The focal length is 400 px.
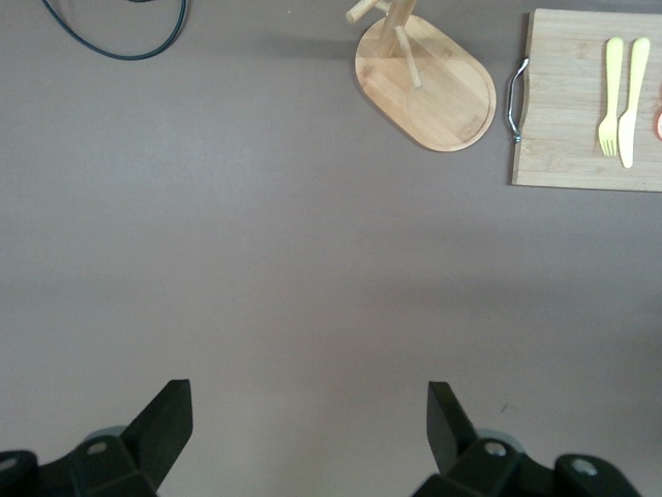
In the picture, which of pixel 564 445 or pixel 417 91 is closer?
pixel 417 91

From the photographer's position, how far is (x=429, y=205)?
1.970 ft

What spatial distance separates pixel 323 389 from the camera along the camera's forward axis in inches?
25.26

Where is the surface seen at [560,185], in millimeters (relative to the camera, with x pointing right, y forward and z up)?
(331, 584, 99)

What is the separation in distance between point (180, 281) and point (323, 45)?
1.327ft

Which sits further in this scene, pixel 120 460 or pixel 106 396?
pixel 106 396

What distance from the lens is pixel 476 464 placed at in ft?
0.32

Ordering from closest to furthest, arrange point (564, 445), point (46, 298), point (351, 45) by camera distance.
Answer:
point (351, 45), point (46, 298), point (564, 445)

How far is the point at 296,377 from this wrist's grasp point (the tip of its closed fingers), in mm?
495

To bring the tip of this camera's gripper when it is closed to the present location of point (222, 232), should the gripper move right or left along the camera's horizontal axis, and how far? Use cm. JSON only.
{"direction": "left", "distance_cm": 15.6}

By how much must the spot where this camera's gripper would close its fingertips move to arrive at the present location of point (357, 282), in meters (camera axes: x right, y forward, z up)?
(0.046, 0.452, 0.018)

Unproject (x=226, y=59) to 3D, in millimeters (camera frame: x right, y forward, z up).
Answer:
(-153, 564, 274)

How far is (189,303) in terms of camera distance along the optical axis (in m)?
0.62

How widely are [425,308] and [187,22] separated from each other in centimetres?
54.0

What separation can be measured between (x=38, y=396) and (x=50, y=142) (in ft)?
1.31

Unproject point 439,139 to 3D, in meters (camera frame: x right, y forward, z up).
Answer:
(0.152, 0.578, 0.164)

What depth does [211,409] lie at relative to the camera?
2.112 ft

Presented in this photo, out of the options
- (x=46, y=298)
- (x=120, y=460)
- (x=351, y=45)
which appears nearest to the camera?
(x=120, y=460)

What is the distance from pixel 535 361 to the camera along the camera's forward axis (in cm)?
64.1

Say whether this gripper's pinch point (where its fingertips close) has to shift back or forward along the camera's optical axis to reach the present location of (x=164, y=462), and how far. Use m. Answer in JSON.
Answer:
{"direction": "back", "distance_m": 0.037}

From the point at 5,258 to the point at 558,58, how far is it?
858mm

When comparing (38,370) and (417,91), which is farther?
(38,370)

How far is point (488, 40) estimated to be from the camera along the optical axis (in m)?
0.57

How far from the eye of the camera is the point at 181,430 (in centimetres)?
14.3

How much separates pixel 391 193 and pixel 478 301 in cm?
21.8

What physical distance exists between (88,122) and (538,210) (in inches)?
26.63

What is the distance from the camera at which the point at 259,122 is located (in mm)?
578
